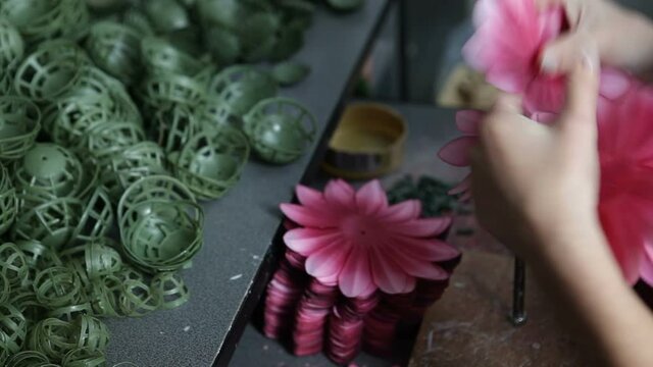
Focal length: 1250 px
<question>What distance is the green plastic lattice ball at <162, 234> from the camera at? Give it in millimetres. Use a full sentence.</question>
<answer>The green plastic lattice ball at <162, 234> has a depth from the camera of 838 mm.</answer>
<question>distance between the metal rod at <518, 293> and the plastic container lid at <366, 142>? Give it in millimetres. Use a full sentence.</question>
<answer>Between the metal rod at <518, 293> and the plastic container lid at <366, 142>, the distance is 301 mm.</answer>
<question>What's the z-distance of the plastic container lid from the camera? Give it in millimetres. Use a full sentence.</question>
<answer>In camera coordinates, the plastic container lid has a depth of 1125 mm.</answer>
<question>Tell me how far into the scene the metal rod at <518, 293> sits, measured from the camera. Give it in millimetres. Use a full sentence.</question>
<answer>Looking through the camera, the metal rod at <518, 293> is about 863 mm away.</answer>
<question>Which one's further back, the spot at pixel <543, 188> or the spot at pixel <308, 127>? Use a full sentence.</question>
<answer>Measured from the camera, the farther of the spot at pixel <543, 188> and the spot at pixel <308, 127> is the spot at pixel <308, 127>.</answer>
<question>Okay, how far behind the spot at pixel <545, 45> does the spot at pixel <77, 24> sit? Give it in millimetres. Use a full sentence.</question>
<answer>The depth gap between the spot at pixel <545, 45> and the farther spot at pixel <77, 24> is 172 mm.</answer>
